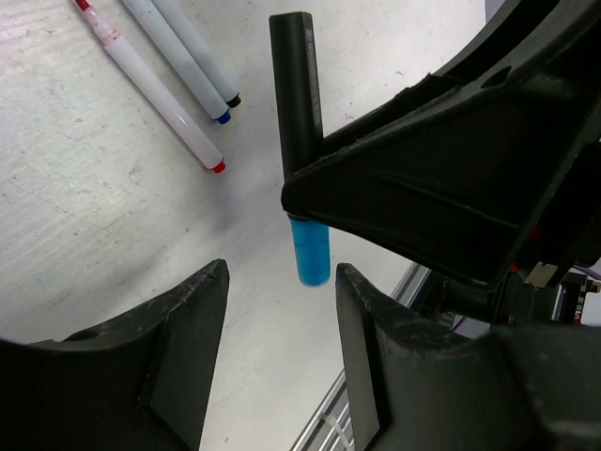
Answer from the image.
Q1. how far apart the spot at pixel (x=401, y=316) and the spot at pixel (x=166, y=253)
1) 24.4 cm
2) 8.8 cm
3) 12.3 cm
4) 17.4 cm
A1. 3

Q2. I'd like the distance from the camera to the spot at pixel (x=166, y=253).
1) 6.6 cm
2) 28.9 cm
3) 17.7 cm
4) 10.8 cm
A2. 3

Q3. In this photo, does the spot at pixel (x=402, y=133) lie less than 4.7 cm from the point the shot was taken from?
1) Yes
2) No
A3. 2

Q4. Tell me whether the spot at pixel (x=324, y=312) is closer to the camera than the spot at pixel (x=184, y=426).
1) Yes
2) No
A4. 2

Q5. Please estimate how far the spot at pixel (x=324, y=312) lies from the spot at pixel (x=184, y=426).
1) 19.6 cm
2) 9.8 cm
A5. 1

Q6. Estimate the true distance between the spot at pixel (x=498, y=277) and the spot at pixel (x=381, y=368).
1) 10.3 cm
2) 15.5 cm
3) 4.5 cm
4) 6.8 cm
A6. 4

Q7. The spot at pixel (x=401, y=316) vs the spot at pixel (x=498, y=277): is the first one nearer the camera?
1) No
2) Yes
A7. 2

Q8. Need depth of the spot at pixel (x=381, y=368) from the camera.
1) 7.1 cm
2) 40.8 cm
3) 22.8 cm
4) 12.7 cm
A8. 1

